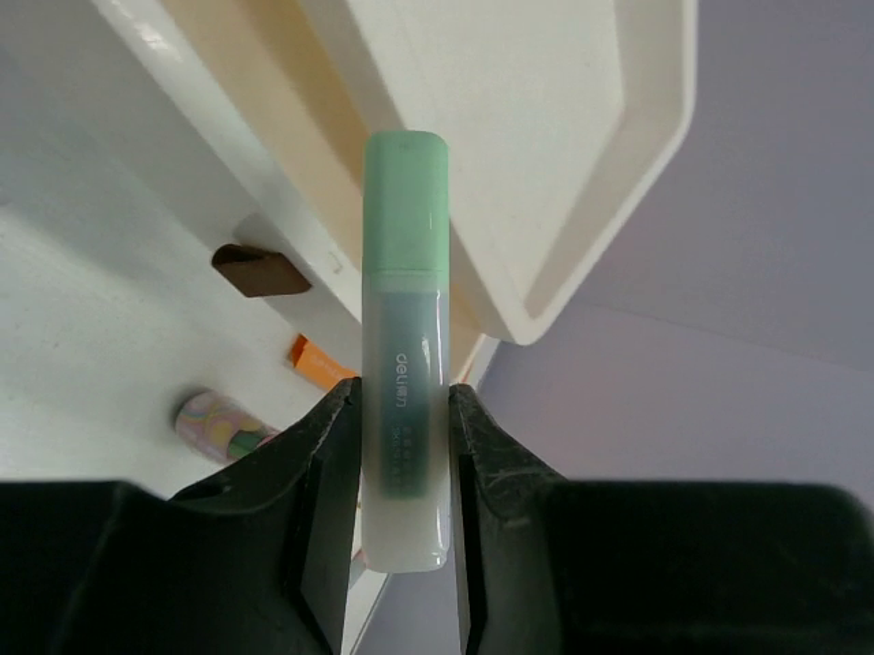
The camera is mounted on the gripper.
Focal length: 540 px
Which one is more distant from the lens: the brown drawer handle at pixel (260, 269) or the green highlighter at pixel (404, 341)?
brown drawer handle
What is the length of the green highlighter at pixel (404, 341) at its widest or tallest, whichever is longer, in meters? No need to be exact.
0.11
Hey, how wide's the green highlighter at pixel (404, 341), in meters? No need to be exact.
0.02
